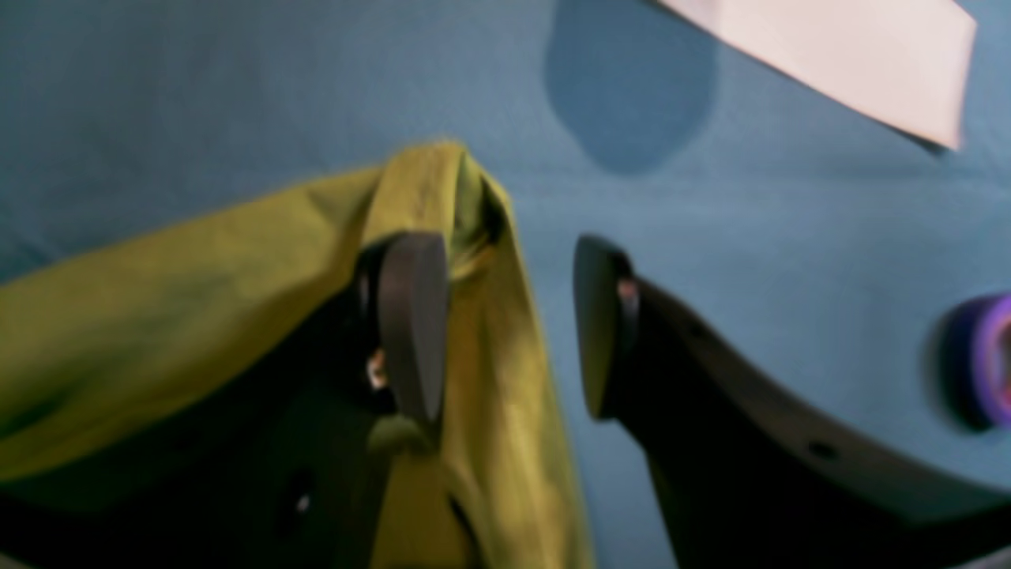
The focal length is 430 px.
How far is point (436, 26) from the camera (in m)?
0.17
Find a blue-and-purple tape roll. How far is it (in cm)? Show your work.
Position in the image: (977, 334)
Endpoints: (976, 299), (976, 426)
Size in pixels = 426 - 299 = 127 px
True size ≈ 4.9 cm
Depth = focal length · true size / size in pixels = 430 · 4.9 / 127 = 16.6 cm
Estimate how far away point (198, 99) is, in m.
0.16
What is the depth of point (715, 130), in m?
0.17
